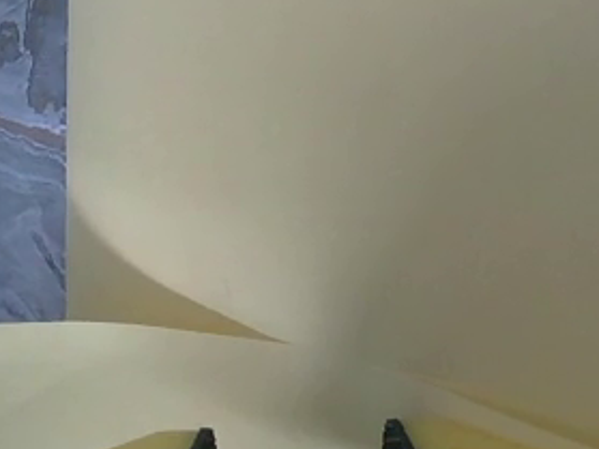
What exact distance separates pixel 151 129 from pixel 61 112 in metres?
0.021

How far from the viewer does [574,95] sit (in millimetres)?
75

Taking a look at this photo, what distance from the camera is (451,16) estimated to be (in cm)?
8.0

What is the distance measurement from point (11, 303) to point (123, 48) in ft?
0.195

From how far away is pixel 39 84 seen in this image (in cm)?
12.9

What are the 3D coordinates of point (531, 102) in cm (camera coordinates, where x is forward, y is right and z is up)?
(7.7, 2.2, 1.1)

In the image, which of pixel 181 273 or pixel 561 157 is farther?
pixel 181 273

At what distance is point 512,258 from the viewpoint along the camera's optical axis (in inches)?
3.26

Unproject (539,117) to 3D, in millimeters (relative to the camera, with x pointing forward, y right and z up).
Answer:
(77, 22, 10)

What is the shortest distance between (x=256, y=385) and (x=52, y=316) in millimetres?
47

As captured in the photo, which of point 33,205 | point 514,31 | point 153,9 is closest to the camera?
point 514,31

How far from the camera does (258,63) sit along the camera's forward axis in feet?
0.323

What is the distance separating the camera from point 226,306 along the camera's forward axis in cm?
11.2

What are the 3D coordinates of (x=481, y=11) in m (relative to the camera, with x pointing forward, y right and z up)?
(0.078, 0.017, 0.020)

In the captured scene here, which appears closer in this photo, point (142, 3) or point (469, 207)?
point (469, 207)

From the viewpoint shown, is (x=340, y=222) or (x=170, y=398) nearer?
(x=340, y=222)

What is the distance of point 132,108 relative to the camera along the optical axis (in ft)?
0.380

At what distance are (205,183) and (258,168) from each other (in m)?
0.010

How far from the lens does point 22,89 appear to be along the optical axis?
13.3 centimetres

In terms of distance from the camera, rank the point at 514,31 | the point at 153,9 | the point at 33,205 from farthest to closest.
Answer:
the point at 33,205, the point at 153,9, the point at 514,31

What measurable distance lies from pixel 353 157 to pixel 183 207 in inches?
1.19

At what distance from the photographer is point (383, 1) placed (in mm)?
85

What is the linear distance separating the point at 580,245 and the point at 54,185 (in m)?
0.085
